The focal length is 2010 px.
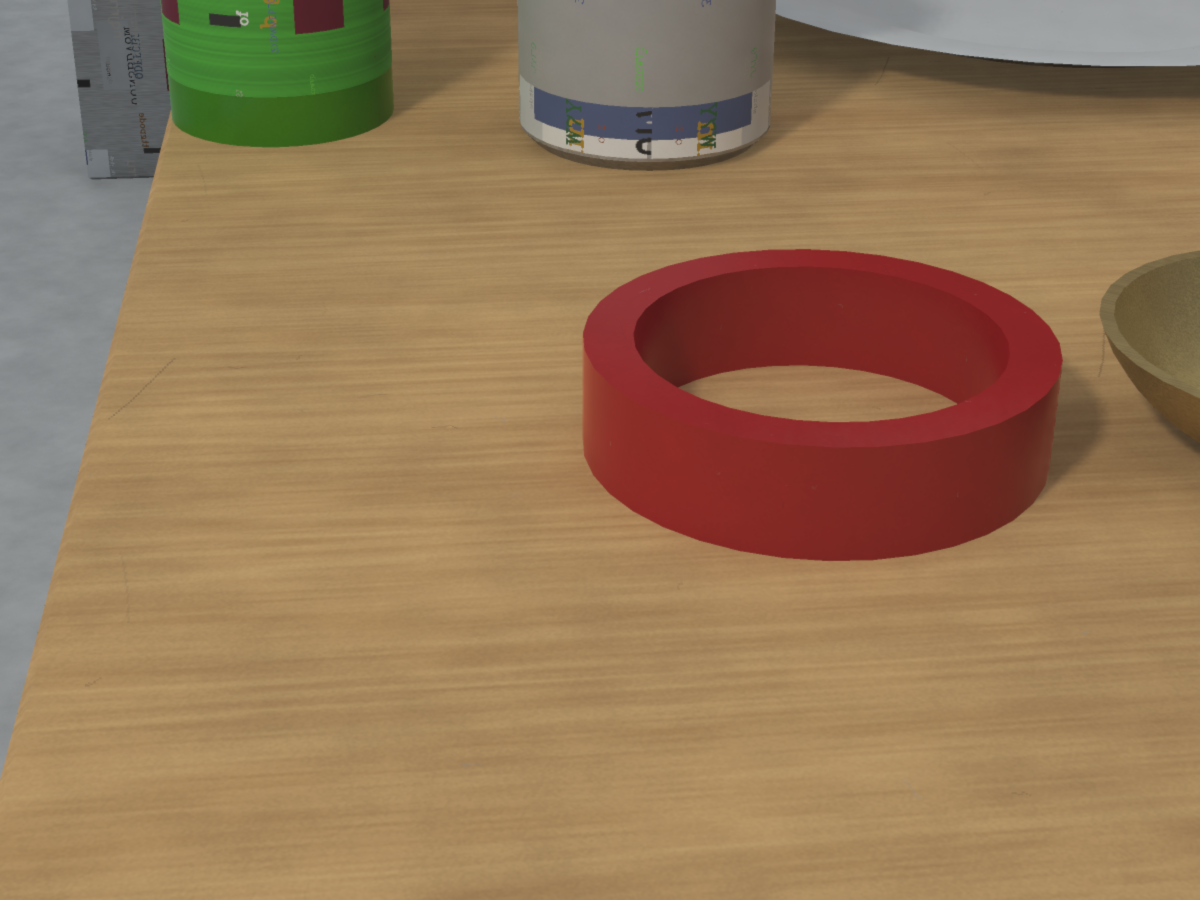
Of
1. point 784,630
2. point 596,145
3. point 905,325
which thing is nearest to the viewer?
point 784,630

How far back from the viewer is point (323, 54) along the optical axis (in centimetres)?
57.5

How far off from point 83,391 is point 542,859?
1892 millimetres

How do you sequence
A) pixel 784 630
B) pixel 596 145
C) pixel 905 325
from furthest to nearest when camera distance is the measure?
pixel 596 145
pixel 905 325
pixel 784 630

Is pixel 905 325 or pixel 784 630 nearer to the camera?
pixel 784 630

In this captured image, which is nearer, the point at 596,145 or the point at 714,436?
the point at 714,436

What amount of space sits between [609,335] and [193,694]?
119 mm

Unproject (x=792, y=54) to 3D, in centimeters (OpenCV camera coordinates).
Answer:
(6.4, -13.2, 66.9)

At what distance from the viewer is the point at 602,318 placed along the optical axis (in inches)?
16.39

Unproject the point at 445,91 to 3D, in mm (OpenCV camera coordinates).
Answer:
(-49, -113, 631)

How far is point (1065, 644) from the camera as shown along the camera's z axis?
0.352 meters

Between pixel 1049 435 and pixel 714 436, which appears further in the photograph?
pixel 1049 435

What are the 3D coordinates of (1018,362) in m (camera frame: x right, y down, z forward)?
(0.083, -0.017, 0.398)

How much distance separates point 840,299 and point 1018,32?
273 millimetres

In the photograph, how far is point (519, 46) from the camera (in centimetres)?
57.8

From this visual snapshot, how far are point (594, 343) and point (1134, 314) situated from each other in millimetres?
120

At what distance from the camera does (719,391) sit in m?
0.441

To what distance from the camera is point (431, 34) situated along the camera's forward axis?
0.688m

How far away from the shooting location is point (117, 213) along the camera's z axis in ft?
8.437

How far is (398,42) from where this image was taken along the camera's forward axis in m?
0.679

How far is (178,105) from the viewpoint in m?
0.593

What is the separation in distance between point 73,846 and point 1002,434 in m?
0.183

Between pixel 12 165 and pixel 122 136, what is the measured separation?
18.5 centimetres
